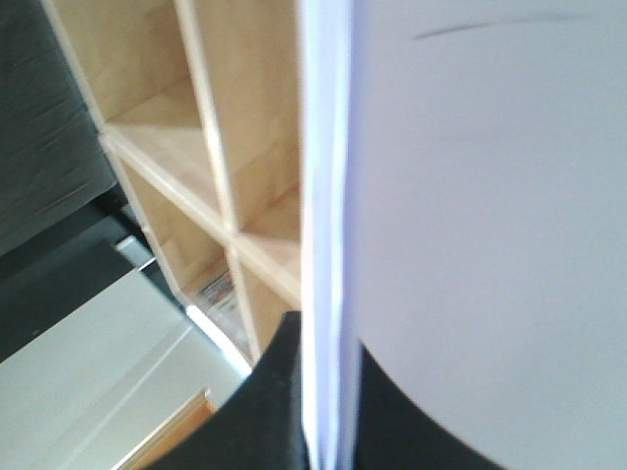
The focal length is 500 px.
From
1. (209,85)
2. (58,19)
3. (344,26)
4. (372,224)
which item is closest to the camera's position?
(344,26)

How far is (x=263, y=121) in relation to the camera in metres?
0.607

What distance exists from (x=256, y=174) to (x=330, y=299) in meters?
0.511

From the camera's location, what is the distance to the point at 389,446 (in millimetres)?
68

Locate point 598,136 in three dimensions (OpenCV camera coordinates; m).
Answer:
(0.129, -0.045, 0.228)

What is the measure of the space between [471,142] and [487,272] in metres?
0.082

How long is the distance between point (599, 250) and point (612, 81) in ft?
0.274

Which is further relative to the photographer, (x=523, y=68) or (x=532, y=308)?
(x=532, y=308)

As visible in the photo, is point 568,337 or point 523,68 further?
point 568,337

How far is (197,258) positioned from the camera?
118.3cm

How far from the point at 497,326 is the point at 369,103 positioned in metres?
0.157

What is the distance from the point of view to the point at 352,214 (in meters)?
0.332

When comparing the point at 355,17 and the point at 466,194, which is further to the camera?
the point at 466,194

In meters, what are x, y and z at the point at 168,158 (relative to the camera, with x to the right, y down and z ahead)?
(-0.223, -0.118, 0.773)

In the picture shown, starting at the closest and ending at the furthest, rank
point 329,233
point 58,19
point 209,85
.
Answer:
1. point 329,233
2. point 209,85
3. point 58,19

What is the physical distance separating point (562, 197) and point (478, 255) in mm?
64

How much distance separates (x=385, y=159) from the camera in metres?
0.300

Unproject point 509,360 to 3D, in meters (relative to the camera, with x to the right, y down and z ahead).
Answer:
(0.120, 0.077, 0.312)

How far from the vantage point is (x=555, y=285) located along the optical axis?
275 millimetres

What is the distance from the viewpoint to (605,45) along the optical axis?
20.9cm

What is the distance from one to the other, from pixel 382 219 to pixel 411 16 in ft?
0.420

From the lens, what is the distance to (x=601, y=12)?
20.4cm

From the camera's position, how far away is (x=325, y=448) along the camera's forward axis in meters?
0.101
